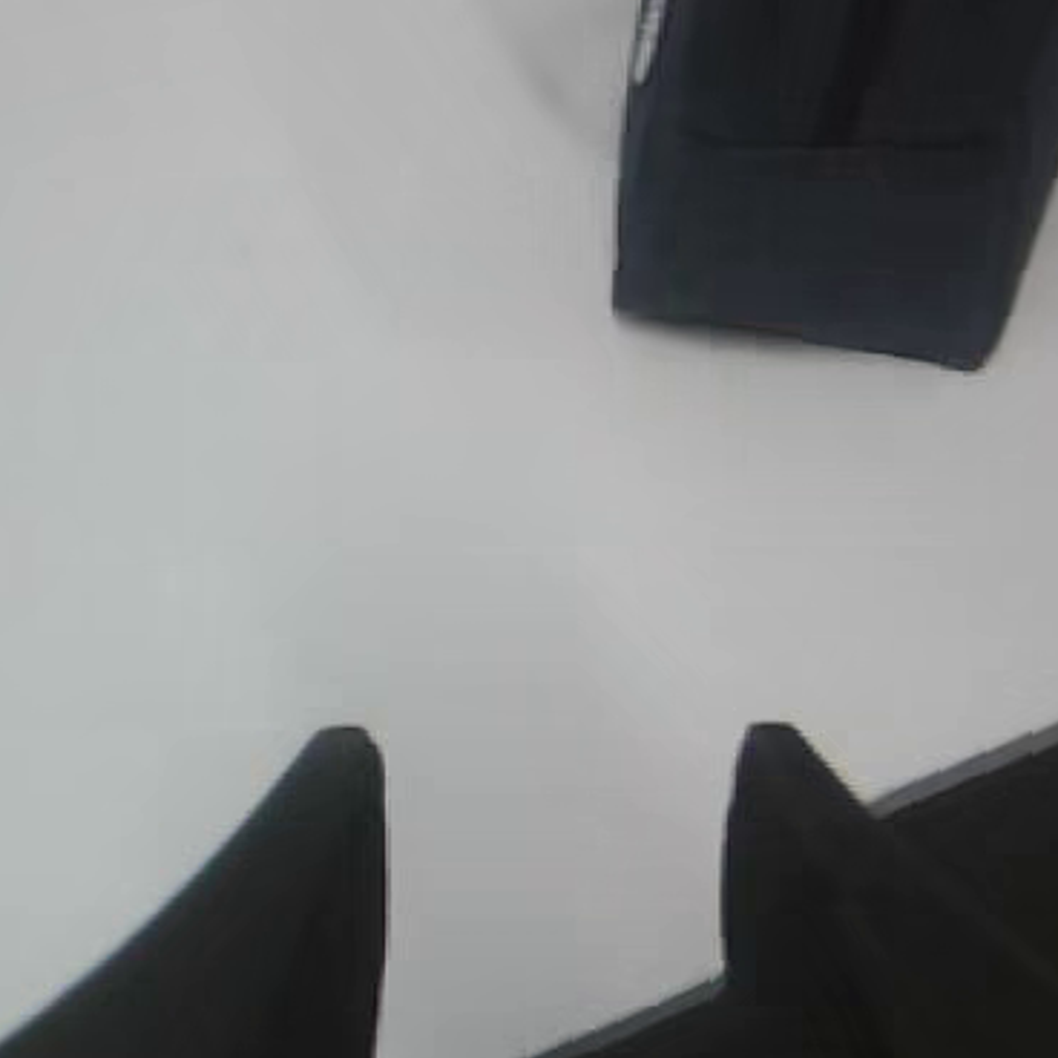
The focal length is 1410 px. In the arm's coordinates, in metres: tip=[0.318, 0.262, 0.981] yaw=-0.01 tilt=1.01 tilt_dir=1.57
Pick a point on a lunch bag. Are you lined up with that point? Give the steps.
Lunch bag: at (872, 84)
Going straight down, the gripper lands: below the image
Gap right in the image ≈ 0.080 m
Gap up in the image ≈ 0.241 m
Image right, in the arm's axes = (cos(yaw), sin(yaw)) = (cos(-0.01), sin(-0.01)) = (1.000, -0.010)
Image up, in the arm's axes = (-sin(yaw), cos(yaw)) = (0.010, 1.000)
Move = gap right · image right + gap up · image up = 0.080 · (1.000, -0.010) + 0.241 · (0.010, 1.000) = (0.082, 0.240) m
Goal = tip + move = (0.318, 0.262) + (0.082, 0.240) = (0.400, 0.502) m
Distance to move = √(0.082² + 0.240²) = 0.254 m
Lined up (within 0.02 m)? 0.254 ≥ 0.02, so no
